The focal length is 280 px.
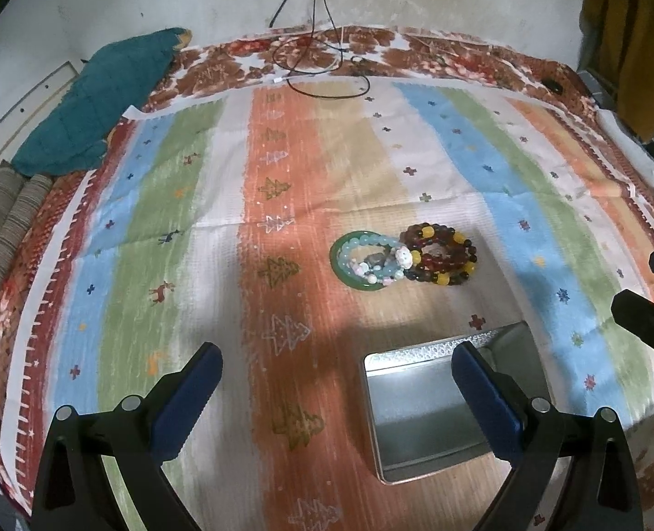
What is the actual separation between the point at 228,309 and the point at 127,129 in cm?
55.0

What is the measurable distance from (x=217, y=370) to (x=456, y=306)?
241 millimetres

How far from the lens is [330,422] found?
0.671ft

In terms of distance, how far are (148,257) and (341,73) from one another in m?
0.59

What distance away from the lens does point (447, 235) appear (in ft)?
0.99

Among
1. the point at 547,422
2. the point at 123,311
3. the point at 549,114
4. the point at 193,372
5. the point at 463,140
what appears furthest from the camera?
the point at 549,114

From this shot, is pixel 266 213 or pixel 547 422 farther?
pixel 266 213

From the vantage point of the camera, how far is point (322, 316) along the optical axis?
258 mm

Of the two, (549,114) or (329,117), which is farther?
(549,114)

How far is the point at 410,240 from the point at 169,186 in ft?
1.15

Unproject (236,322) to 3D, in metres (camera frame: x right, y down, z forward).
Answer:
(-0.086, 0.053, 0.253)

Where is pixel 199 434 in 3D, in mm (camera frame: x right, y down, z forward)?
(-112, 145, 194)

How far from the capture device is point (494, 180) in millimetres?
365

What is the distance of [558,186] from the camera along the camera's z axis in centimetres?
37.6

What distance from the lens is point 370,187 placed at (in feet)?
1.16

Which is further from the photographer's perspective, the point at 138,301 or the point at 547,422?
the point at 138,301

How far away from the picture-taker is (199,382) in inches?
3.48

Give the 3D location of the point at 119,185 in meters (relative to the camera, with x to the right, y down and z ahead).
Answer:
(-0.365, -0.140, 0.383)

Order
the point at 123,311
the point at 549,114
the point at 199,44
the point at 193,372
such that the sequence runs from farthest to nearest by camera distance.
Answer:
the point at 199,44 > the point at 549,114 > the point at 123,311 > the point at 193,372

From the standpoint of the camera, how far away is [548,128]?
1.647ft

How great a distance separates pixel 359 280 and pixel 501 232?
0.20 meters

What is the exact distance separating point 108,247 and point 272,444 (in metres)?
0.34

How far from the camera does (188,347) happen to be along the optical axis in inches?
9.46
